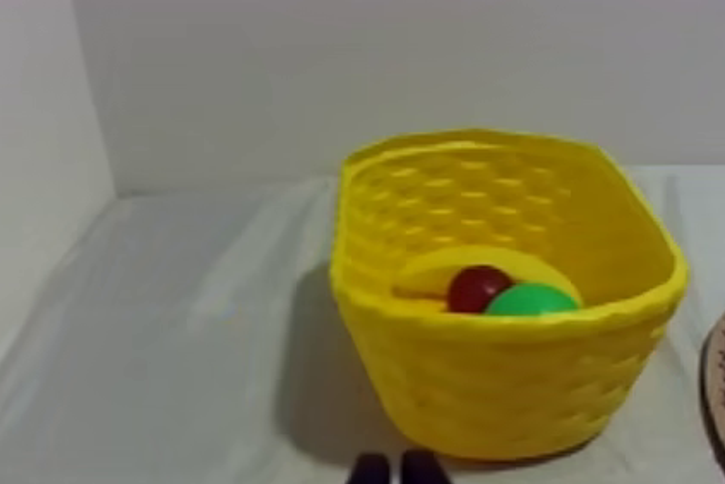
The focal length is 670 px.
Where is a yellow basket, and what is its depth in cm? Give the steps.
Pixel: (501, 388)
Endpoints: (331, 278), (668, 315)
Size in pixels = √((668 - 331)² + (315 - 278)²) = 339 px
Real size ≈ 17.2 cm
Depth = focal length × real size / size in pixels = 670 × 17.2 / 339 = 34.0 cm
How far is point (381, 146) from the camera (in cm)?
48.1
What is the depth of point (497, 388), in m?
0.318
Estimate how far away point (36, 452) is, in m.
0.411
